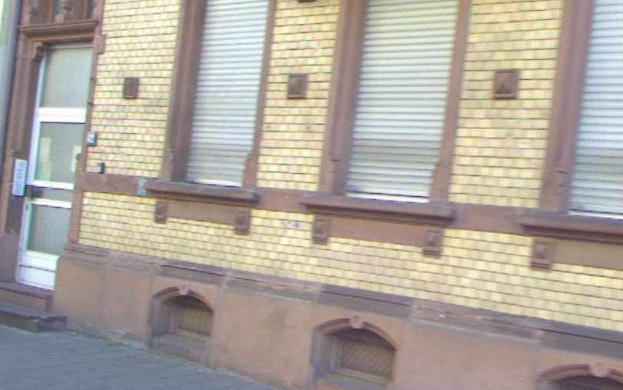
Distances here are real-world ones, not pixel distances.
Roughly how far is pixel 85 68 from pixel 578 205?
664 cm

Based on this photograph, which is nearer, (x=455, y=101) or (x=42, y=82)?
(x=455, y=101)

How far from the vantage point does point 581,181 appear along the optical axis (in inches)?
224

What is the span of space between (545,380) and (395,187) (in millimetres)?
2224

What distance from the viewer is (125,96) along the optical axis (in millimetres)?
9160

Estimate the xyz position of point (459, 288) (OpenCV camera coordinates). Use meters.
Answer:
(1.20, 0.73, 6.08)

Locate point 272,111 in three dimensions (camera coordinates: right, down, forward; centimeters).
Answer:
(-35, -76, 769)

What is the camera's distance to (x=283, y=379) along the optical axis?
7.03m

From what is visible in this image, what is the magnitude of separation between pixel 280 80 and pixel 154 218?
7.02ft

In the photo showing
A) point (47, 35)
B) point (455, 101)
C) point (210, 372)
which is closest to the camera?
point (455, 101)

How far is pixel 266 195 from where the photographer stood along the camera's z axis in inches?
300

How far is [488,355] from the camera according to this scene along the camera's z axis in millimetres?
5682

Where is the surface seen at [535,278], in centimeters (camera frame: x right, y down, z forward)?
(172, 61, 565)

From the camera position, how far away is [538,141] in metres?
5.79

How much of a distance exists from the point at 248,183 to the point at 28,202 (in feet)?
13.4

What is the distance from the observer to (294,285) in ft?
23.6

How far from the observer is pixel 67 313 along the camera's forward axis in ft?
30.5

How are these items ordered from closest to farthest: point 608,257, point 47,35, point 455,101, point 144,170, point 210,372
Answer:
point 608,257 → point 455,101 → point 210,372 → point 144,170 → point 47,35

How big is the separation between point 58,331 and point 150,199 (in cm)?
192

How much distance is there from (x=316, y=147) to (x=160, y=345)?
2.69 metres

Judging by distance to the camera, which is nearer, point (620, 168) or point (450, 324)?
point (620, 168)

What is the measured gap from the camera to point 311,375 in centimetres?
683

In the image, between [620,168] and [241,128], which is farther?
[241,128]
